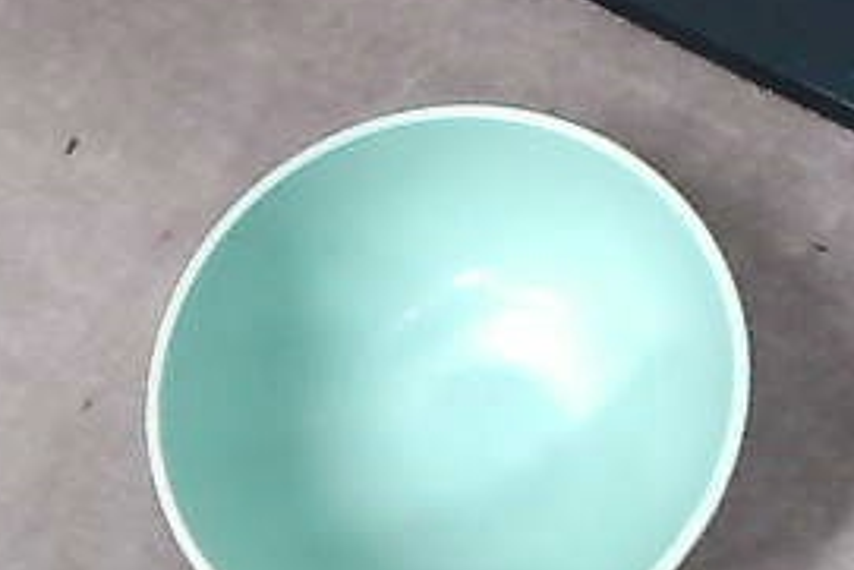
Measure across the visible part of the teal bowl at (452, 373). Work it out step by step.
Actual size ~ 12.1 cm
Edge pixels: (149, 395), (745, 395)
Size in pixels = 745 - 149 = 596 px
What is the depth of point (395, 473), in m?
0.33
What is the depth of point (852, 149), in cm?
32.5
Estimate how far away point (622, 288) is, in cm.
31.0
